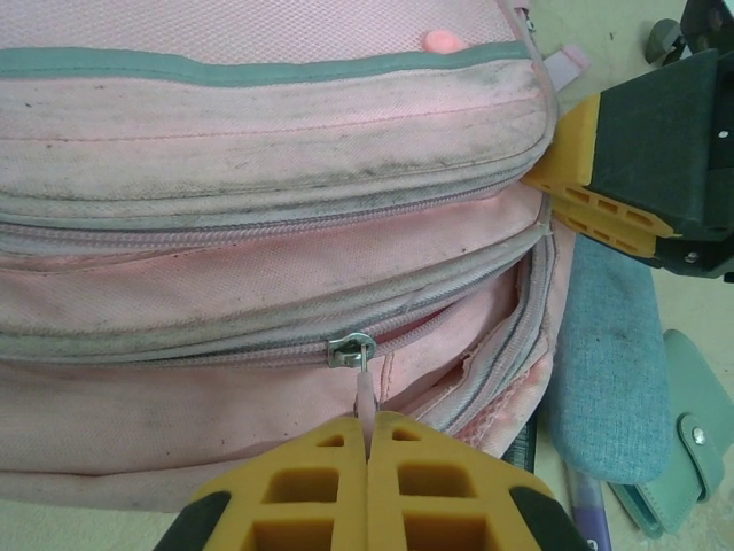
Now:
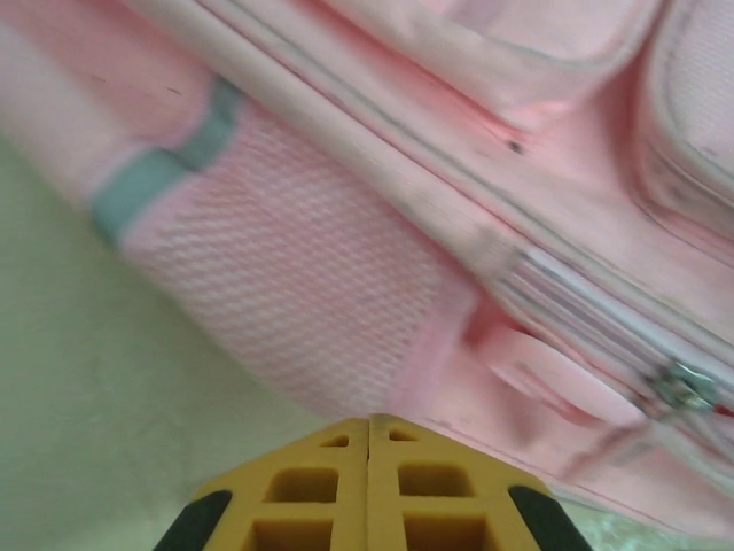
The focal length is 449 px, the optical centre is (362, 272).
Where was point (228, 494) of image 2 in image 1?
on the gripper
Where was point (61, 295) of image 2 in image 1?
out of view
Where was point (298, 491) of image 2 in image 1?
on the gripper
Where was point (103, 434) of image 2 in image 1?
out of view
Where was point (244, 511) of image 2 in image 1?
on the gripper
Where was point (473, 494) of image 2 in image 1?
on the gripper
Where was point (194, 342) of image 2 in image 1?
out of view
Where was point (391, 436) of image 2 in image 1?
on the gripper
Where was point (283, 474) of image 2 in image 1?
on the gripper
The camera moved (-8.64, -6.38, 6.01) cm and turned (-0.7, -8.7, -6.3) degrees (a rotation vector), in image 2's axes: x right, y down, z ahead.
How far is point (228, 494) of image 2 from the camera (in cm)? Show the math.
Same point in image 1: it moves with the camera, so can't triangulate
Estimated depth ≈ 6.3 cm
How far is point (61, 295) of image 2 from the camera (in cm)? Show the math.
Same point in image 1: out of view, so can't triangulate
Estimated depth ≈ 13.0 cm
